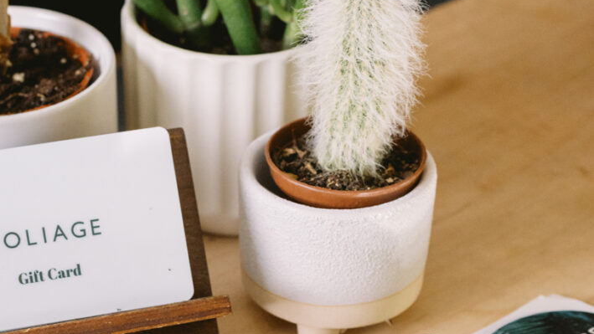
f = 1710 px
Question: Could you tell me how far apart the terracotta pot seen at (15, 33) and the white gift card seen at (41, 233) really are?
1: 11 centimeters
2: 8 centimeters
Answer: 1

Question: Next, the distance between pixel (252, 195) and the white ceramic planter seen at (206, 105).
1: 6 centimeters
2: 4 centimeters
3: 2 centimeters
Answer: 1

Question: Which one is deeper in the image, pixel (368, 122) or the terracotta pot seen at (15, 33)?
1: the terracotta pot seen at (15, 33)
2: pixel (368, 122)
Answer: 1

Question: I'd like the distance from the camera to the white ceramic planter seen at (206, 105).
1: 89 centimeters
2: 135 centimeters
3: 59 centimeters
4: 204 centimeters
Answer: 3

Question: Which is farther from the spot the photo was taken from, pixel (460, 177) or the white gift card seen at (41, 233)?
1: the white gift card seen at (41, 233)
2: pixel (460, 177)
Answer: 2

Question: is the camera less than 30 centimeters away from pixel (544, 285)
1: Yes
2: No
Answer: 2

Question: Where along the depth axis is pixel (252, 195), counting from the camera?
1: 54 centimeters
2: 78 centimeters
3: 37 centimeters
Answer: 1

